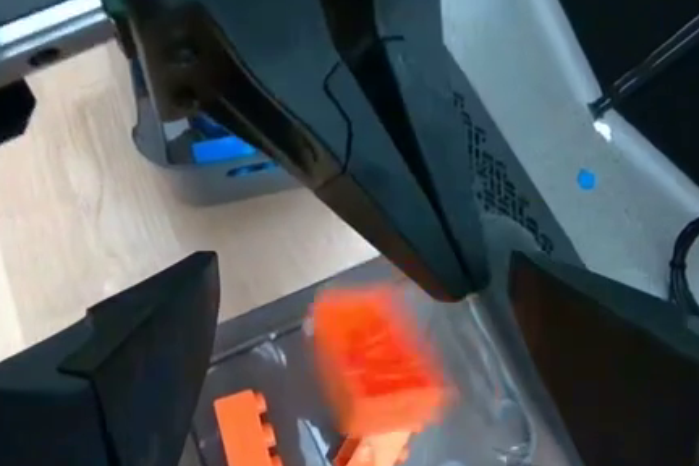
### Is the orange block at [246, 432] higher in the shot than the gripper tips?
No.

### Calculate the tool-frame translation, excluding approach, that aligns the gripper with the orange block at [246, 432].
It's 4.6 cm left and 14.5 cm down in the gripper's frame.

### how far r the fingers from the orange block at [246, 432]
I estimate 17.9 cm.

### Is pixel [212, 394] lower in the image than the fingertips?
Yes.

